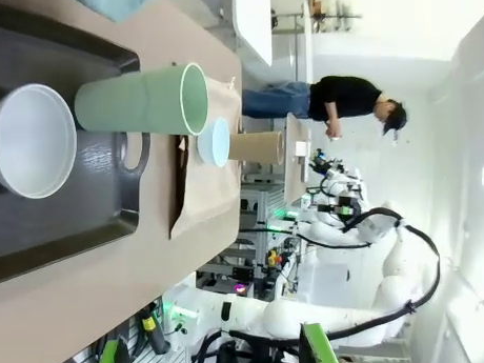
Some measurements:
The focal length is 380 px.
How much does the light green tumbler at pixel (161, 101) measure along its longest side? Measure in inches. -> 7.4 in
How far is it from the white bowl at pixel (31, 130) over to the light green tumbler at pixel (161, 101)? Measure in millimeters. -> 161 mm
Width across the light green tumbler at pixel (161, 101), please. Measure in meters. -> 0.079 m
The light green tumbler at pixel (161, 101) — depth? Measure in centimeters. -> 45.4 cm
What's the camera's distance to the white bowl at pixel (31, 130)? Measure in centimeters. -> 41.3 cm
